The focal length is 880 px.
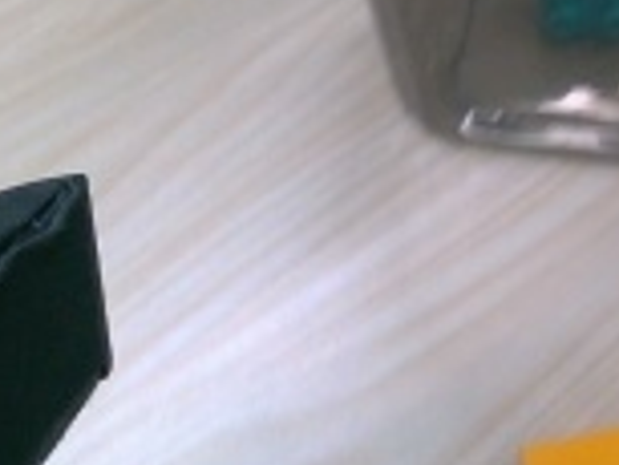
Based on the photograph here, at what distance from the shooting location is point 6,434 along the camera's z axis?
3.08 inches

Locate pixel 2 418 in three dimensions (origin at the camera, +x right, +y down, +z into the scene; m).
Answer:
(-0.024, 0.015, 0.078)

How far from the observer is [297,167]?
26.4cm

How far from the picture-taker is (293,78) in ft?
0.93

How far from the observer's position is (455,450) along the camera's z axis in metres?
0.21

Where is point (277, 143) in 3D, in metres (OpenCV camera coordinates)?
(-0.009, -0.027, 0.271)

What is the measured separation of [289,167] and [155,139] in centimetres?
4.5

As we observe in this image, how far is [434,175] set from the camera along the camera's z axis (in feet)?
0.83

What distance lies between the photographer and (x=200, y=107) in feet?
0.93

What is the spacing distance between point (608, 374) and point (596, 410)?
10mm

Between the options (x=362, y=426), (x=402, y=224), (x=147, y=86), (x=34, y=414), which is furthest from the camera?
(x=147, y=86)

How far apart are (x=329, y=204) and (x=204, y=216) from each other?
0.04m

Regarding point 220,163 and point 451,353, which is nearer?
point 451,353

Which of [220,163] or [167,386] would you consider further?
[220,163]

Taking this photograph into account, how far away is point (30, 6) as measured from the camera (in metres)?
0.32

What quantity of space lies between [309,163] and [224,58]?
0.05 metres

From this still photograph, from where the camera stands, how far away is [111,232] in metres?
0.26

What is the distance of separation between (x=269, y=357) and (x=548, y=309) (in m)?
0.07

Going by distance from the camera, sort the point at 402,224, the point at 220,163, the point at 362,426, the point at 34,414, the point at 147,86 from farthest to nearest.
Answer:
the point at 147,86, the point at 220,163, the point at 402,224, the point at 362,426, the point at 34,414

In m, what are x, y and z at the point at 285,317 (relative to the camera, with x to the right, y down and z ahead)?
(-0.005, 0.022, 0.239)

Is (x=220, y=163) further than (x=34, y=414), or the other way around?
(x=220, y=163)

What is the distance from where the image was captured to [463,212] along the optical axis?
0.804 ft

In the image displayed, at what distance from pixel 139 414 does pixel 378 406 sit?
60 millimetres
